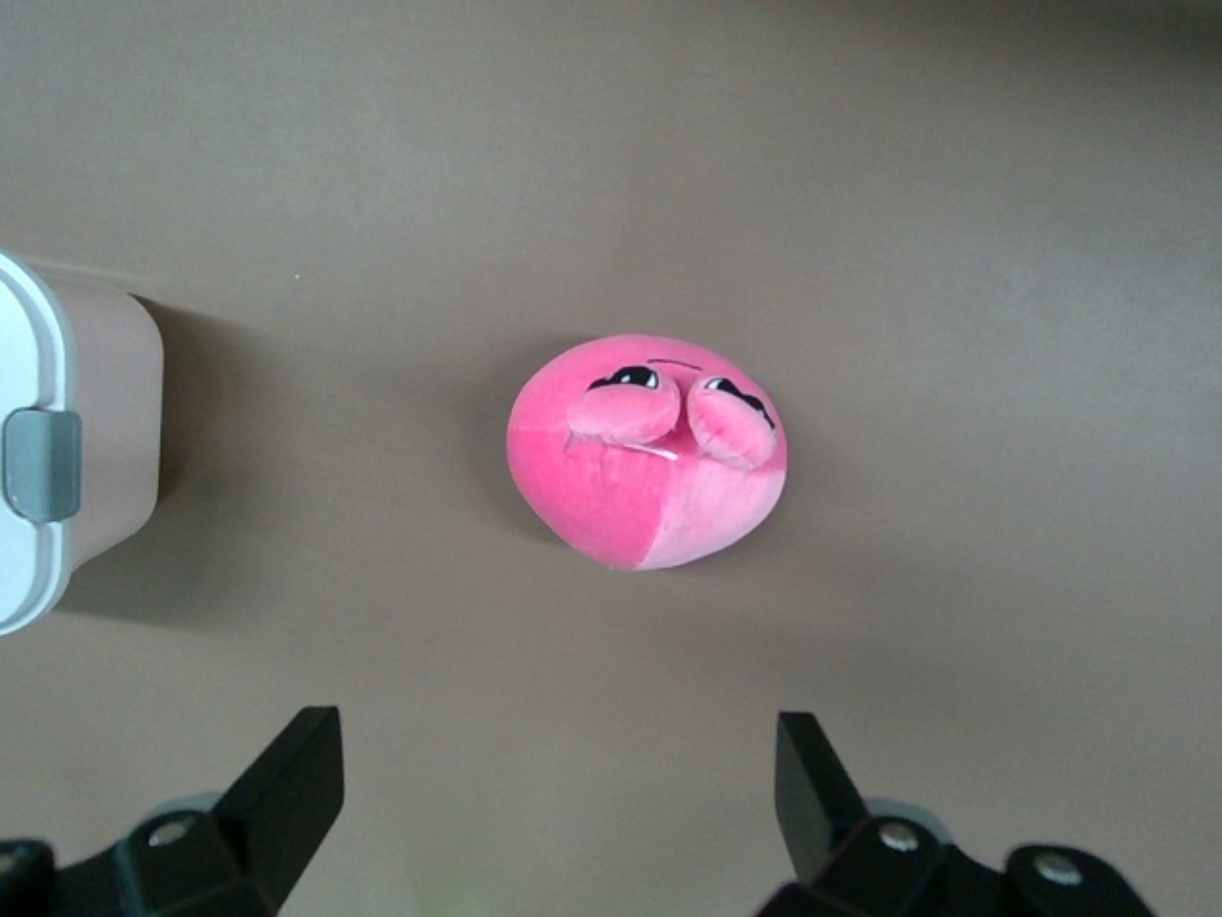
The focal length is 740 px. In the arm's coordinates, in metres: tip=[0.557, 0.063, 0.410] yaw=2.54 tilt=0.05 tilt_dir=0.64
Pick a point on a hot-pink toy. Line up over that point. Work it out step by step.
Hot-pink toy: pixel (646, 447)
Where the gripper would land: (600, 486)
Error right in the image ≈ 0.026 m
Error up in the image ≈ 0.024 m
Image right, in the arm's axes = (cos(yaw), sin(yaw)) = (cos(2.54), sin(2.54)) = (-0.824, 0.566)
Image up, in the arm's axes = (-sin(yaw), cos(yaw)) = (-0.566, -0.824)
Move = error right × image right + error up × image up = 0.026 × (-0.824, 0.566) + 0.024 × (-0.566, -0.824) = (-0.035, -0.005) m
Target = tip + move = (0.557, 0.063) + (-0.035, -0.005) = (0.522, 0.058) m
Length of the move = √((-0.035)² + (-0.005)²) = 0.035 m
Lined up already (within 0.02 m)? 0.035 ≥ 0.02, so no
